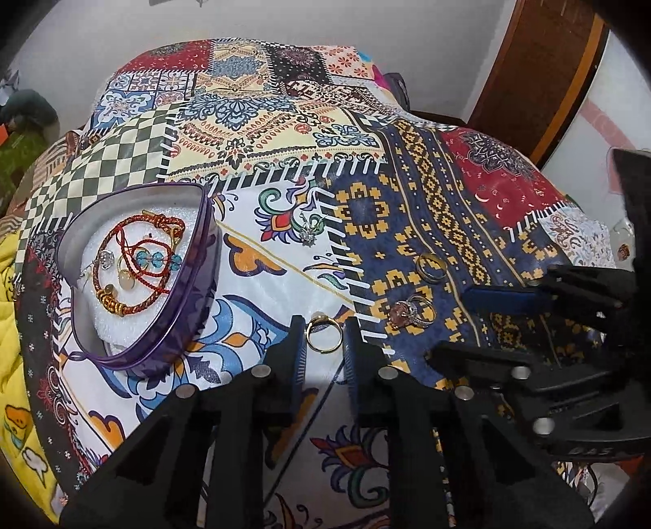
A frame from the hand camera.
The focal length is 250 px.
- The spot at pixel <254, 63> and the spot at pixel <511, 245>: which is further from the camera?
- The spot at pixel <254, 63>
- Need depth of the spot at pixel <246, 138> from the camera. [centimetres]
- About 16.3 centimetres
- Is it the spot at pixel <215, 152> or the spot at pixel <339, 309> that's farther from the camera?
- The spot at pixel <215, 152>
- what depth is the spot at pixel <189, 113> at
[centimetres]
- About 16.1 centimetres
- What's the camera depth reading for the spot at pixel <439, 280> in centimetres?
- About 14.9 centimetres
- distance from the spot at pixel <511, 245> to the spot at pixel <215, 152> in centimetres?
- About 24.6 centimetres
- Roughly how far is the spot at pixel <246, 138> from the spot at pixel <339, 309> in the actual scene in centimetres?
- About 13.8 centimetres
